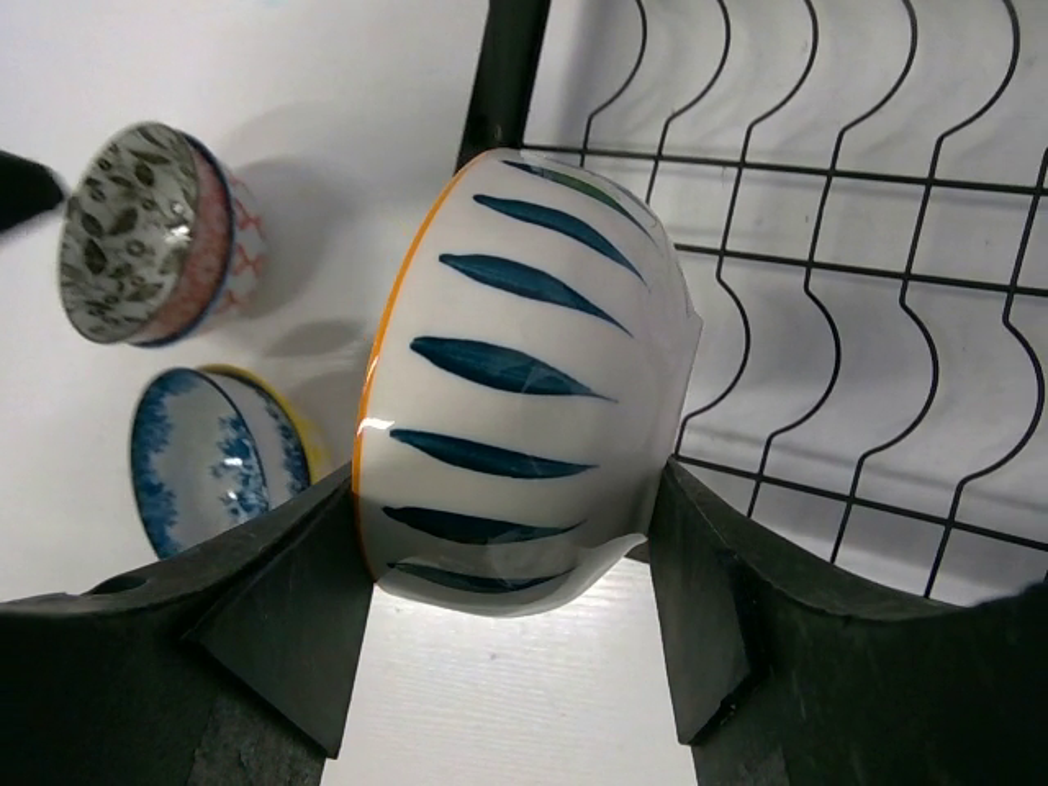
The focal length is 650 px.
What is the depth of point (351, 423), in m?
0.36
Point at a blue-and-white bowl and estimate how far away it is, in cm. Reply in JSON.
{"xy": [533, 356], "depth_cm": 10.7}
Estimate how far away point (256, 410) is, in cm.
29.7
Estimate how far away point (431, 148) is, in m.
0.34
